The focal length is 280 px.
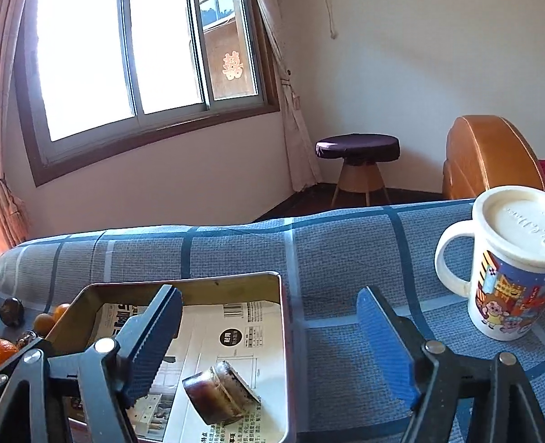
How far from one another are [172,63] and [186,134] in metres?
0.478

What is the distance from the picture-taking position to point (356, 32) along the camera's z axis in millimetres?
1832

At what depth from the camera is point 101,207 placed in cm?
111.6

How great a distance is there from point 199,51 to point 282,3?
1.169 meters

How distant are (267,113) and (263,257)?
200.0 cm

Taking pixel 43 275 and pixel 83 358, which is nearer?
pixel 83 358

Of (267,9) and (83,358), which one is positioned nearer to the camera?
(83,358)

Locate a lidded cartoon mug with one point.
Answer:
(509, 265)

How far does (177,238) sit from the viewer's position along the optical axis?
28.4cm

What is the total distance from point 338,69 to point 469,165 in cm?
153.5

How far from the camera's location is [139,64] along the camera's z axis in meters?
1.231

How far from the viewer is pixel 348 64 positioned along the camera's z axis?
2001 millimetres

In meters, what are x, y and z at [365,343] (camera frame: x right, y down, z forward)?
(0.074, 0.097, 0.197)

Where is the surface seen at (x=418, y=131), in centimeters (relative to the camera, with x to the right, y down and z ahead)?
(119.2, -72.3, 196.1)

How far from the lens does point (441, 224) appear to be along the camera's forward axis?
0.783 ft

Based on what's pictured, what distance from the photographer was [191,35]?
145.3cm

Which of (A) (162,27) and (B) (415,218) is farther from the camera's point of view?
(A) (162,27)

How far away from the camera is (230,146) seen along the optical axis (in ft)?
5.851
